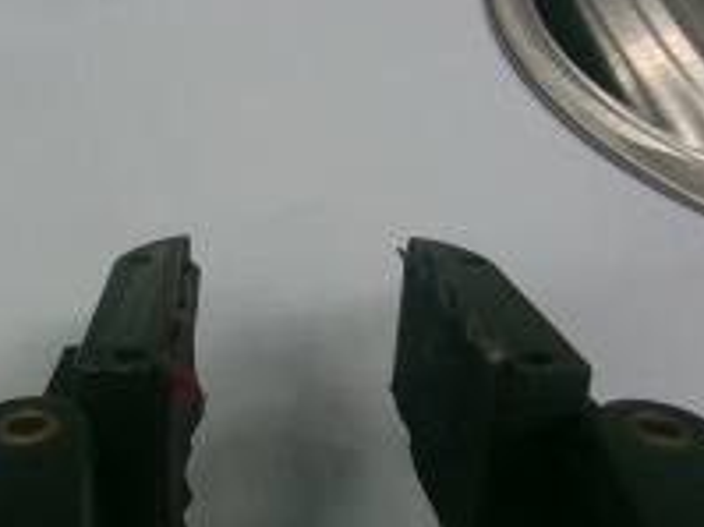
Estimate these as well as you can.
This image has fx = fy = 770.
**Question:** distance from camera to the spot at pixel (150, 221)?
**Answer:** 5.5 inches

**Question:** Measured from the camera, is the spot at pixel (231, 238) farther than the spot at pixel (465, 136)?
**Answer:** No

**Question:** the spot at pixel (504, 30) further than 15 inches from cam
**Answer:** No

**Question:** i need the depth for the spot at pixel (238, 521)
**Answer:** 4.3 inches

